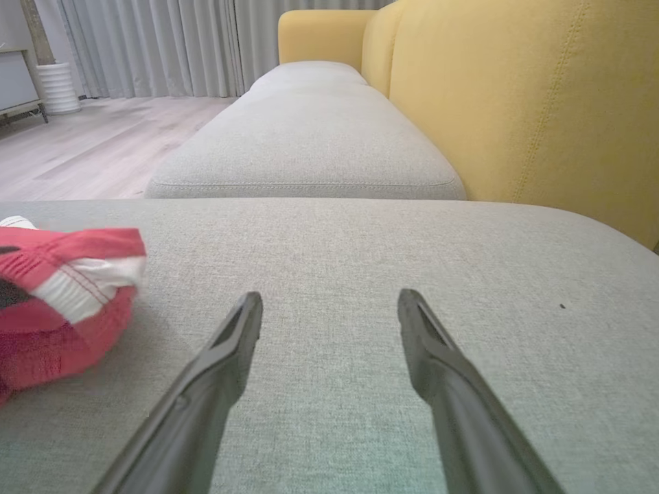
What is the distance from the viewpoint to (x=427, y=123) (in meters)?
0.899

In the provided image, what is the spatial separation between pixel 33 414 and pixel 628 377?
0.312 metres

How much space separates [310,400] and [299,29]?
2842 millimetres

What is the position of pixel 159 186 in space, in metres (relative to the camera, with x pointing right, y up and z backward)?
(-0.276, 0.097, -0.552)

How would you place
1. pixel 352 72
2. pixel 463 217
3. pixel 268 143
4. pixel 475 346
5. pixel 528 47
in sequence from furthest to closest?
pixel 352 72
pixel 268 143
pixel 528 47
pixel 463 217
pixel 475 346

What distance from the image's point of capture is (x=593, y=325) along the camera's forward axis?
0.216 meters

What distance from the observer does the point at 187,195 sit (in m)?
0.545

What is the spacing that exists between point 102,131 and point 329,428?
2748 mm

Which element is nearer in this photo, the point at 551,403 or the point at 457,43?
the point at 551,403

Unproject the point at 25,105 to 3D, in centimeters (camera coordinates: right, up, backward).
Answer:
(-213.5, 100.1, -234.4)

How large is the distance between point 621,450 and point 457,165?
60.3 centimetres

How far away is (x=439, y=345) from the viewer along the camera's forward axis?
0.081m

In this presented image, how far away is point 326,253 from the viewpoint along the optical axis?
27.3cm

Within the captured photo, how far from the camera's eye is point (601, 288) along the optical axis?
25.4cm

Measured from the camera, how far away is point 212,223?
318 mm

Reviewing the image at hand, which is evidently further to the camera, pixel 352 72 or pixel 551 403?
pixel 352 72

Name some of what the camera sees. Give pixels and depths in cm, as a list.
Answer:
- cushion (366,261): 26.6 cm

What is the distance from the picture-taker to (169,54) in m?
3.352
